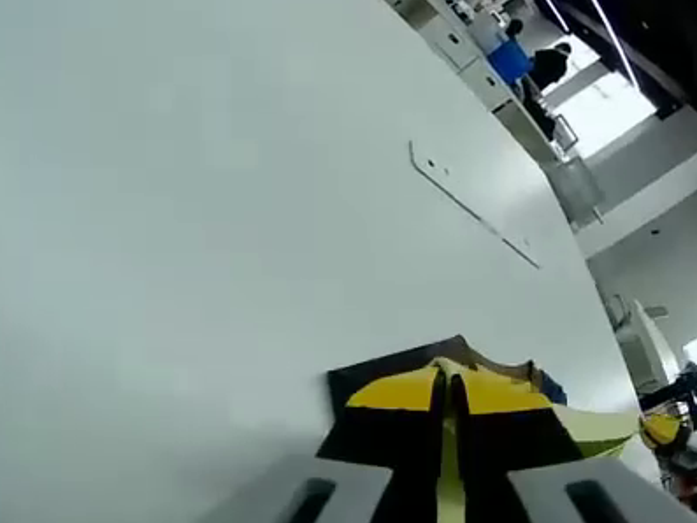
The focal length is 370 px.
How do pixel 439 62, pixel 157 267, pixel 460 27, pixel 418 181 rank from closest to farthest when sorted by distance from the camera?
pixel 157 267
pixel 418 181
pixel 439 62
pixel 460 27

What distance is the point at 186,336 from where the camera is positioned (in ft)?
0.47

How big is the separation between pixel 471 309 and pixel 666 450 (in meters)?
0.29

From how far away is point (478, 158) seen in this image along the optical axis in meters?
0.57

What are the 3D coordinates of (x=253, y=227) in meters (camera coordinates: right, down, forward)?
(-0.052, -0.017, 0.196)

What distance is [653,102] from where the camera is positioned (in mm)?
3691

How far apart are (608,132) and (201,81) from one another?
585.9 cm

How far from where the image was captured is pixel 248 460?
0.13 meters

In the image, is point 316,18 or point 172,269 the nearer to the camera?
point 172,269

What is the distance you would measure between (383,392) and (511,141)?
3.369ft

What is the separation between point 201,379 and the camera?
138 millimetres

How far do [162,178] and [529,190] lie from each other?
0.78 m

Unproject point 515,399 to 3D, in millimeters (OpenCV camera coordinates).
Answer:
(44, 40, 91)

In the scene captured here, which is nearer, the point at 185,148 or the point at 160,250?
the point at 160,250

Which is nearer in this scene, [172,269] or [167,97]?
[172,269]

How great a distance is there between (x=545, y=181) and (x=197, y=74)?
1.10 metres

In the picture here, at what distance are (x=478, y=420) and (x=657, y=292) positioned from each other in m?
5.19

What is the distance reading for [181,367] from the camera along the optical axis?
0.14 meters

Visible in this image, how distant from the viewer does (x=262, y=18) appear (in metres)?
0.30

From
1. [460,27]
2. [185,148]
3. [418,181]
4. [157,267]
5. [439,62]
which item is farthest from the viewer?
[460,27]

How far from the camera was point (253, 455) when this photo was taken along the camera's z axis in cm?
13.5

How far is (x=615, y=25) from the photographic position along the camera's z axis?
11.147 ft

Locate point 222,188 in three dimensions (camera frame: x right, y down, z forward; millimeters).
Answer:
(-70, -37, 192)
